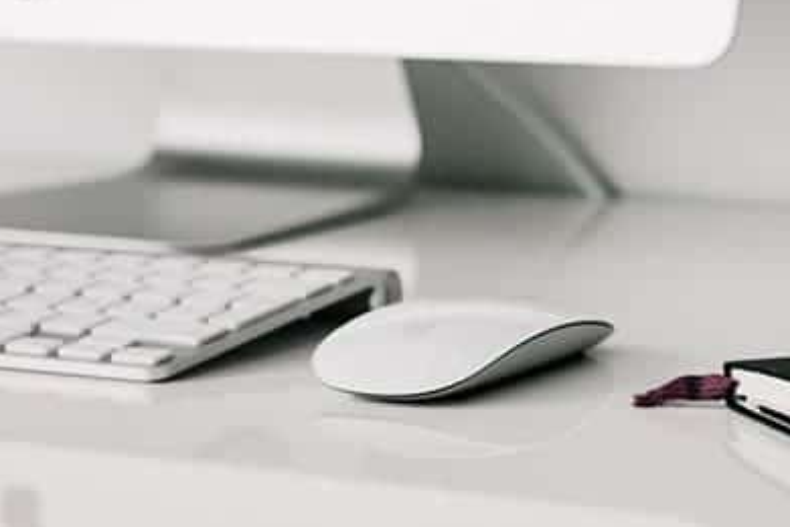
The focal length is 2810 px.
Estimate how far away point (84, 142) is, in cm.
148.7
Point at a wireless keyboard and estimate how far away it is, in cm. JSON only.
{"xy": [138, 303], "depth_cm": 101.2}
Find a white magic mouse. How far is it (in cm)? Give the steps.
Position in the image: (448, 347)
Opposite edges: (312, 361), (610, 329)
Apparent span = √((610 − 312)² + (361 − 329)²) = 300 px
Real span ≈ 10.1 cm
Distance from the camera = focal length × real span / apparent span = 2810 × 10.1 / 300 = 94.6 cm
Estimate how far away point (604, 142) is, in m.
1.388
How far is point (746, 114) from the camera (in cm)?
135.9
